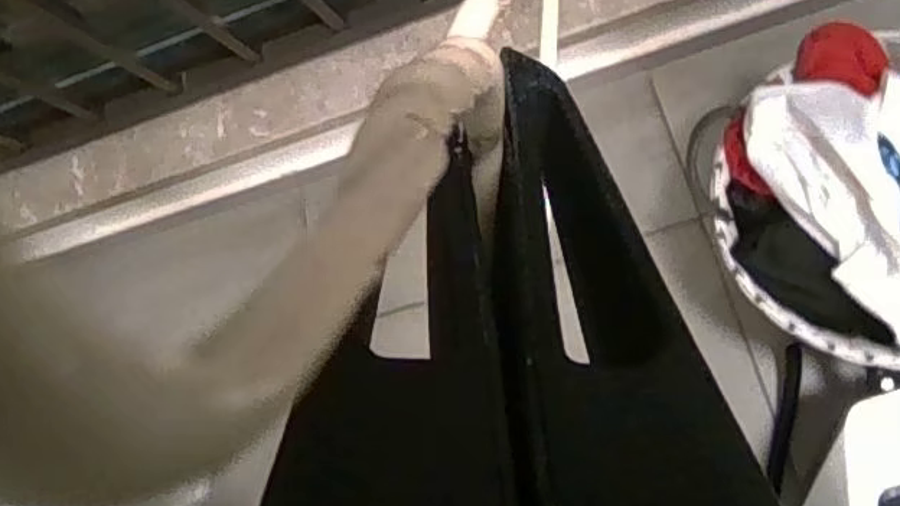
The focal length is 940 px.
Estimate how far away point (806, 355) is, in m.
1.21
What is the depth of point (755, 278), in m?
1.00
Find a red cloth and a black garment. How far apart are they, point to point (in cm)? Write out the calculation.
Red cloth: at (841, 51), depth ~ 97.6 cm
Black garment: at (776, 253), depth ~ 99.0 cm
Difference across the image ~ 22.2 cm
Depth difference = 99.0 - 97.6 = 1.4 cm
Distance = sqrt(difference across the image**2 + depth difference**2) = sqrt(22.2**2 + 1.4**2) = 22.2 cm
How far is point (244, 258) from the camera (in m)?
1.47
